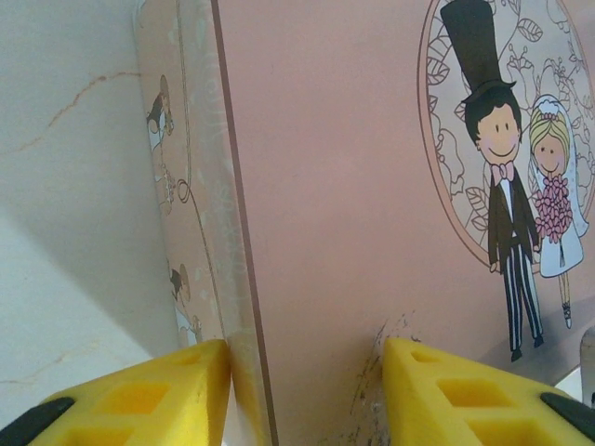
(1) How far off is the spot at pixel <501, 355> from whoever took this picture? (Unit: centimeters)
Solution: about 11.8cm
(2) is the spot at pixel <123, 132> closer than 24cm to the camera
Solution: yes
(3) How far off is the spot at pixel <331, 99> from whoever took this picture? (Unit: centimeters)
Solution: about 8.7cm
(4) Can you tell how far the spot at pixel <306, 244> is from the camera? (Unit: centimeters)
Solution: about 8.2cm
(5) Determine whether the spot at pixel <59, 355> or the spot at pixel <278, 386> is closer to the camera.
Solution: the spot at pixel <278, 386>
